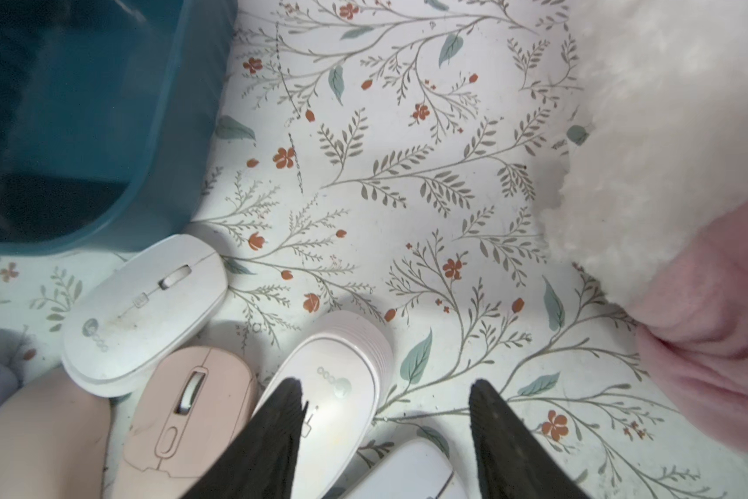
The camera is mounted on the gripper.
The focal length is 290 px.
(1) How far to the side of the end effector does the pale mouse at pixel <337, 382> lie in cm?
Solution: Left by 2.6 centimetres
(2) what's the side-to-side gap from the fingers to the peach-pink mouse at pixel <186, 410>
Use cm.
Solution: Left by 10.4 centimetres
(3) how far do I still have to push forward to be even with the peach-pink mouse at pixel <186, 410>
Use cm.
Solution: 3.5 centimetres
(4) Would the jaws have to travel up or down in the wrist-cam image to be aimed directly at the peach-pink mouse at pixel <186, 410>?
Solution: Down
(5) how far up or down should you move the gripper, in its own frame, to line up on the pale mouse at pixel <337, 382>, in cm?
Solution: Down by 5.0 centimetres
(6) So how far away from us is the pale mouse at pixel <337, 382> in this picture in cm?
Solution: 15.8 centimetres
